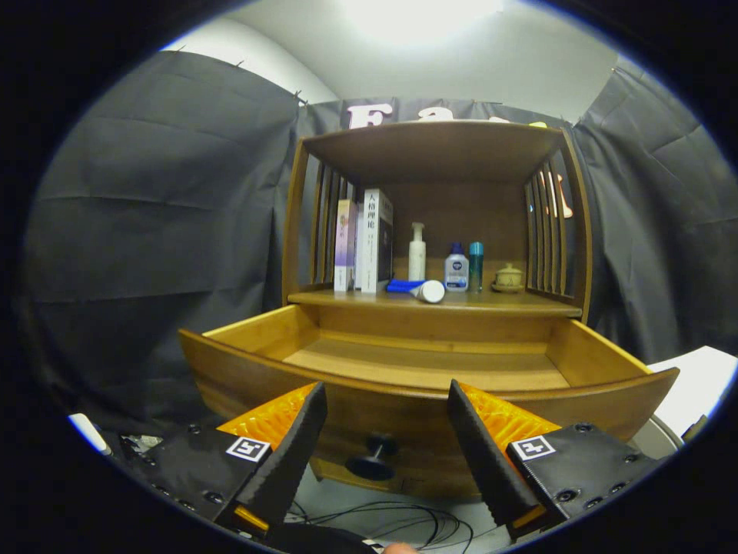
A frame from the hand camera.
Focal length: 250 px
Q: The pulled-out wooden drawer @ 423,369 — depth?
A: 364 mm.
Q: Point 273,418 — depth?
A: 95 mm.
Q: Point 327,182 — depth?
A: 592 mm.
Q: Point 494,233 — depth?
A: 645 mm.
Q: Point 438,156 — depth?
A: 521 mm.
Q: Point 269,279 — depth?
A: 985 mm.
